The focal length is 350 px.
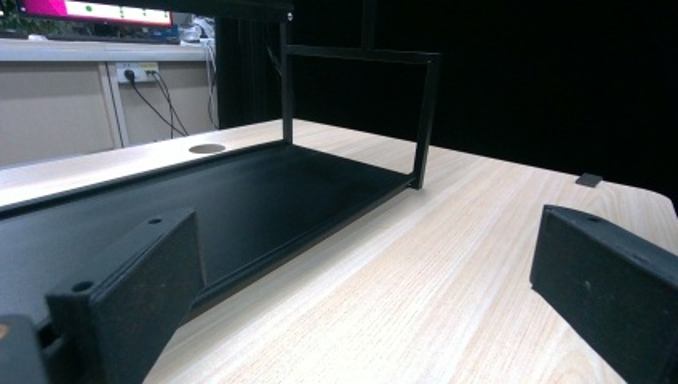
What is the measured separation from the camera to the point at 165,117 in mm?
1591

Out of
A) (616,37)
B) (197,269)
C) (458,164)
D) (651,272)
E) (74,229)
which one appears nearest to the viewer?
(651,272)

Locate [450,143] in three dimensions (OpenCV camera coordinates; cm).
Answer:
(36.7, -16.4, 114.7)

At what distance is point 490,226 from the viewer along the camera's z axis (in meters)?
0.30

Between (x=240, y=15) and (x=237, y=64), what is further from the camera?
(x=237, y=64)

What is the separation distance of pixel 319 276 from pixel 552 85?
39.41 inches

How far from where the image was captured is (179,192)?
0.31 metres

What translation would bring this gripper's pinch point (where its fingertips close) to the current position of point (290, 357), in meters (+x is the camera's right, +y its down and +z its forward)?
(-0.033, 0.072, 0.053)

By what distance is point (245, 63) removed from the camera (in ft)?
4.62

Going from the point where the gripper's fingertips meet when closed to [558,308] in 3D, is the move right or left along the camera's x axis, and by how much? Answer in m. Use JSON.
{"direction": "right", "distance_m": 0.044}

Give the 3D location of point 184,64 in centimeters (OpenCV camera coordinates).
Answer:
(-70.9, -58.7, 158.7)

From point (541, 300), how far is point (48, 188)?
17.21 inches

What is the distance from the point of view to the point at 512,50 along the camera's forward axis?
98.2cm

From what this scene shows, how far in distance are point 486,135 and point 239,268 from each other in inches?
40.57

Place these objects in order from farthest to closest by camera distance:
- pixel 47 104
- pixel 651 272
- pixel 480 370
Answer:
pixel 47 104 → pixel 480 370 → pixel 651 272

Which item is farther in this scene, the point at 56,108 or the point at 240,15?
the point at 56,108

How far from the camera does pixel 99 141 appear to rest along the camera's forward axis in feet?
4.67

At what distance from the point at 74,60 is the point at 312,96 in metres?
0.89

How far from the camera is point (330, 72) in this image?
1.34 m

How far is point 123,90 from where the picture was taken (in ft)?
4.70

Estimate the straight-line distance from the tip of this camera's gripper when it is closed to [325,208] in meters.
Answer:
0.18

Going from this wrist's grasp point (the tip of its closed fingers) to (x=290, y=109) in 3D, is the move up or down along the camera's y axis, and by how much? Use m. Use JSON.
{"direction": "up", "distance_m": 0.115}

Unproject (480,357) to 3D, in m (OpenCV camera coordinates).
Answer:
(0.070, 0.081, 0.170)

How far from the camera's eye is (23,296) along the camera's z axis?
186 mm

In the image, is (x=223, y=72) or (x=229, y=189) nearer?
(x=229, y=189)

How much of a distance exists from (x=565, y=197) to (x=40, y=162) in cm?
165.1

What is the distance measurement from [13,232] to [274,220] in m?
0.18
